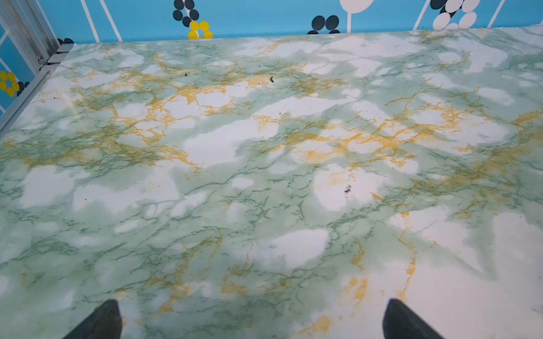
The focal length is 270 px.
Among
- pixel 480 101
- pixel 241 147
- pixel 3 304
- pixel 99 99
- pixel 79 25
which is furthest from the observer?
pixel 79 25

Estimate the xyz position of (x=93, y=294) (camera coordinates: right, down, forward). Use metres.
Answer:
(-0.113, 0.074, 0.162)

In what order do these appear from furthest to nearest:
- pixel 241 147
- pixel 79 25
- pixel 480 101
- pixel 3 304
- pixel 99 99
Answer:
pixel 79 25 → pixel 480 101 → pixel 99 99 → pixel 241 147 → pixel 3 304

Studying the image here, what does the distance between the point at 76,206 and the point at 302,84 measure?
0.249 m

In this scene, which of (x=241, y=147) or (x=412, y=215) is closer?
(x=412, y=215)

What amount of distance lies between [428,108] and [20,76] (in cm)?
51.8

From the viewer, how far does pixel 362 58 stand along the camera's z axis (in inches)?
13.76

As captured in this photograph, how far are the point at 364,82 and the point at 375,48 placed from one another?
79mm

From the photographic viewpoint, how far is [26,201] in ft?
0.646

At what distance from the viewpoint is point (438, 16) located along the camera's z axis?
44.1 cm

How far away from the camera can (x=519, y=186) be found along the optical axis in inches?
9.31

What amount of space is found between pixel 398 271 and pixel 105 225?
0.207 m

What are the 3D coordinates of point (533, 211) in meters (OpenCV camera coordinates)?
(0.194, 0.029, 0.223)

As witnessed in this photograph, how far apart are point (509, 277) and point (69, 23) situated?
1.797 feet

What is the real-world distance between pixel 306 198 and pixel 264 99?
12.4 centimetres

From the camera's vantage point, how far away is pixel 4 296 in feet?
0.513

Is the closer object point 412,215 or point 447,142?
point 412,215

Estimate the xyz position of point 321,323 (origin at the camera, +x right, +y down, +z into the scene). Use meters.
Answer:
(0.029, 0.085, 0.164)

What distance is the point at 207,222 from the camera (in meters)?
0.198

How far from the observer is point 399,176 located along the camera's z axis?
0.236 m

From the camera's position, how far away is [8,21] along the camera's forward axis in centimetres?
31.8

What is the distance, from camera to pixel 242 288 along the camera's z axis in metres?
0.172

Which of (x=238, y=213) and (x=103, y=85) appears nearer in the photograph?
(x=238, y=213)
